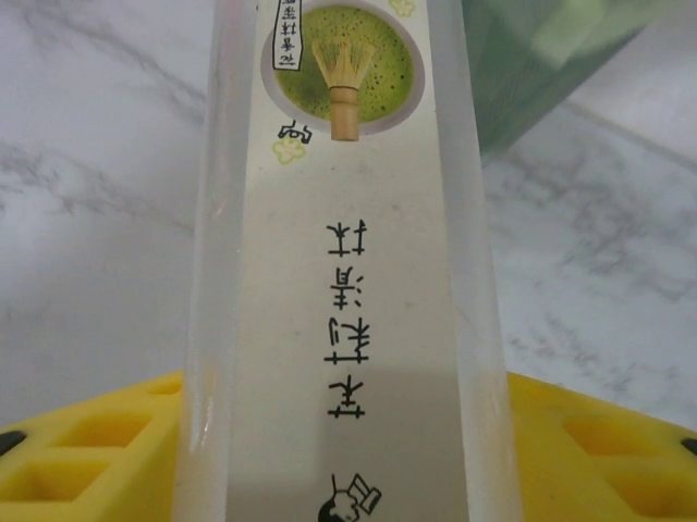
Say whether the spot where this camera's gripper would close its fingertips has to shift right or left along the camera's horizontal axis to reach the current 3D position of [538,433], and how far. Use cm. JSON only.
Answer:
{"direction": "right", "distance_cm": 3.0}

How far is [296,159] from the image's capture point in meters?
0.081

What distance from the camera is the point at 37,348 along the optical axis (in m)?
0.199

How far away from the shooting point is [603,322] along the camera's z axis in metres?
0.373

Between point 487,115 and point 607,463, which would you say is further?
point 487,115

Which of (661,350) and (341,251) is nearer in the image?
(341,251)

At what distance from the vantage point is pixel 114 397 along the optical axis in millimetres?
77

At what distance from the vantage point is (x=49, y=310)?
0.684 feet

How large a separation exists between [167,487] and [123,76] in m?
0.308

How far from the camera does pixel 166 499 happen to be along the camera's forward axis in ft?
0.221

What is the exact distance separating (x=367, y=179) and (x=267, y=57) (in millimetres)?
33

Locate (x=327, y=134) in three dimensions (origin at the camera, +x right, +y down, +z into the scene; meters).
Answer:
(-0.004, -0.024, 0.083)

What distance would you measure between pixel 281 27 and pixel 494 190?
35.0cm

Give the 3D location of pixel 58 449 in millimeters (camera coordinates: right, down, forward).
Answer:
(-42, 28, 61)

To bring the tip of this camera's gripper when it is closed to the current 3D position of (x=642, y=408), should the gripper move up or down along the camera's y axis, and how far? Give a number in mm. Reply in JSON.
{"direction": "down", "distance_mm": 91}

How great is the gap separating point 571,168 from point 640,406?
26.3 centimetres

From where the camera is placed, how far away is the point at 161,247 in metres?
0.247

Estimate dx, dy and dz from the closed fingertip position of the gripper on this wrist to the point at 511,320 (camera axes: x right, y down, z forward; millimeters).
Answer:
(126, 18, 234)

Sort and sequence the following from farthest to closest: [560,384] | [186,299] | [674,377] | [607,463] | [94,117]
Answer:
[674,377]
[560,384]
[94,117]
[186,299]
[607,463]

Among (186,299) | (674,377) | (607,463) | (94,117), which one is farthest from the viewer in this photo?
(674,377)

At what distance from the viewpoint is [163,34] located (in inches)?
13.00

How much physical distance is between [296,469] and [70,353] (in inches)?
7.41

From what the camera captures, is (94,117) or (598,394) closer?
(94,117)

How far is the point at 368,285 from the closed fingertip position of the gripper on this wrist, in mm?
31

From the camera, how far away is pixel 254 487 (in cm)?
6.2

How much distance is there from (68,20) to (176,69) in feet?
0.253

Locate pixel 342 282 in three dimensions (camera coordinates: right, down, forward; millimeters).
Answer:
(-1, 4, 77)
